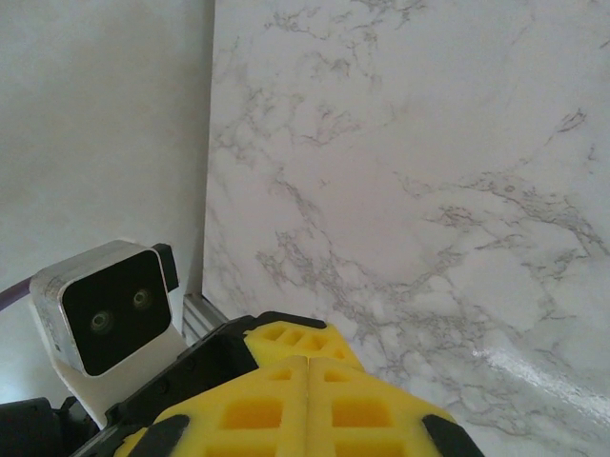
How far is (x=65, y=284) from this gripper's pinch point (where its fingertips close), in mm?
93

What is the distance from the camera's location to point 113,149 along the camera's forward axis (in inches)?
21.48

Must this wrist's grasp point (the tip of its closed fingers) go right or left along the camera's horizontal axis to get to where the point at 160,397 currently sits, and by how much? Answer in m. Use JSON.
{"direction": "left", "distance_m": 0.059}

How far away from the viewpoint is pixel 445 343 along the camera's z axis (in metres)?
0.255

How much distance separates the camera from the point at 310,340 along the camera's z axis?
15.9 centimetres

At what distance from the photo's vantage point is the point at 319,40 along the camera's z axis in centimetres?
34.2

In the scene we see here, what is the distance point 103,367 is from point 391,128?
0.782ft

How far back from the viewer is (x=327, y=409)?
0.218 ft

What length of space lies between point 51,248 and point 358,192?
45.9cm

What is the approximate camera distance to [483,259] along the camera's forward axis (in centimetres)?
23.1

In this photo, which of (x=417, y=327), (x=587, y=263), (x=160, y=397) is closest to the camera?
(x=160, y=397)

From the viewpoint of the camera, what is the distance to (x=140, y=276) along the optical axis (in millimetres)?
154

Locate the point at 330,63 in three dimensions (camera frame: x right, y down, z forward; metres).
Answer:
(0.023, -0.150, 0.332)

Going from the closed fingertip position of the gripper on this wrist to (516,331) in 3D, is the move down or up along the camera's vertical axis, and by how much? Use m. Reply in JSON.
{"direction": "down", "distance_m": 0.023}

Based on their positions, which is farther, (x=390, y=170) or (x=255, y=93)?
(x=255, y=93)

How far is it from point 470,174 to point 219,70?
1.305ft

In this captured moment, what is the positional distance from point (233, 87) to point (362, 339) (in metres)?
0.352

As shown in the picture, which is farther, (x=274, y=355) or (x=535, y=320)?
(x=535, y=320)

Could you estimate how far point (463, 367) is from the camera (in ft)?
0.804

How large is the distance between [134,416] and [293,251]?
0.261 metres

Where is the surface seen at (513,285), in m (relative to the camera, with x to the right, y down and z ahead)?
(0.121, 0.031, 0.217)

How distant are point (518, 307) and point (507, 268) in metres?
0.024

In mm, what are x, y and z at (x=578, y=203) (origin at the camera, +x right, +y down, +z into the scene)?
(139, -14, 189)

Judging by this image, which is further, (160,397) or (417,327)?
(417,327)

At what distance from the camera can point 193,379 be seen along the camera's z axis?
16.5 cm

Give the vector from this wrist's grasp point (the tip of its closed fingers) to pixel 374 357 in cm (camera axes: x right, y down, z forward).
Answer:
(5.7, 6.8, 21.6)

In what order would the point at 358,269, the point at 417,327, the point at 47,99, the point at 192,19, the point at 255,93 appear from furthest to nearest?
the point at 192,19, the point at 47,99, the point at 255,93, the point at 358,269, the point at 417,327
